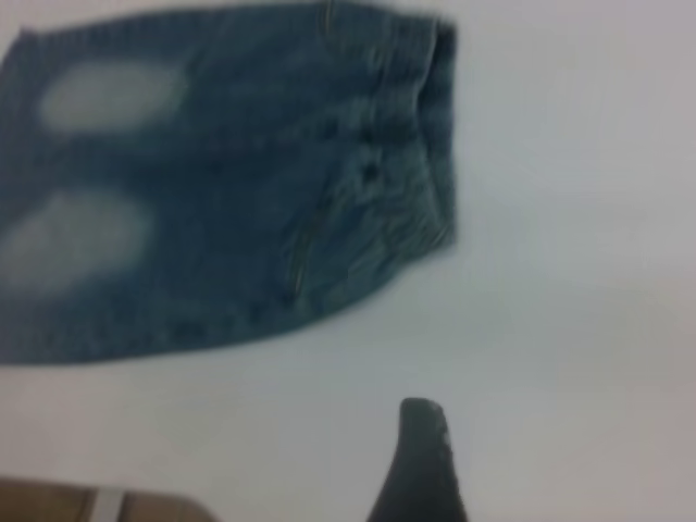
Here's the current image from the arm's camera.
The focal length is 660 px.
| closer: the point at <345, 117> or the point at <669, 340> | the point at <669, 340> |
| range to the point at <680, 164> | 45.2 cm |
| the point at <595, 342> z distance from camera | 41.2 cm |
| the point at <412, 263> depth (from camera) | 47.0 cm |
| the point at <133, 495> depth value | 45.0 cm |
